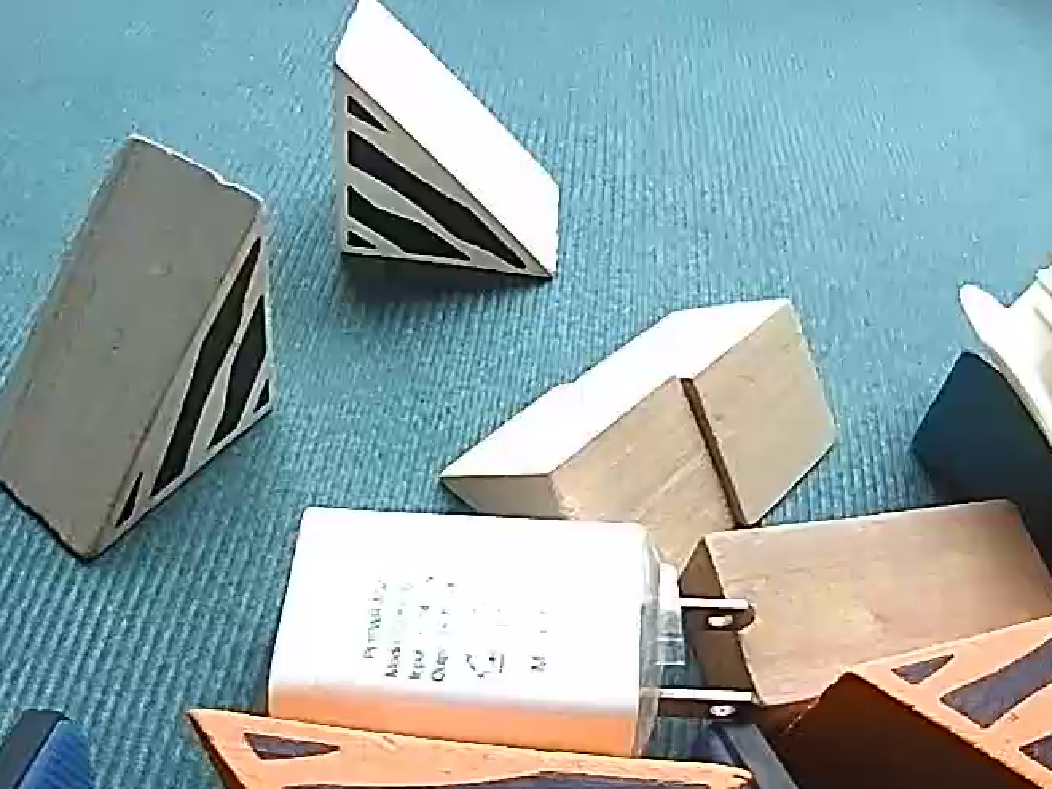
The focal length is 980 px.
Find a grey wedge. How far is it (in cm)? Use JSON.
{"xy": [144, 343], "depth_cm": 13.5}
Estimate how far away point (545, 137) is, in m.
0.212
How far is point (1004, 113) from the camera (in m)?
0.241
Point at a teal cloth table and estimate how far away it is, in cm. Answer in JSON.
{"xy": [702, 24], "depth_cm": 25.5}
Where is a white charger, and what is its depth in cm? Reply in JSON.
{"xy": [463, 630], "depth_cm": 11.1}
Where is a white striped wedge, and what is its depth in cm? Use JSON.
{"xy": [439, 152], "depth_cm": 16.5}
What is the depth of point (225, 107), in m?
0.216
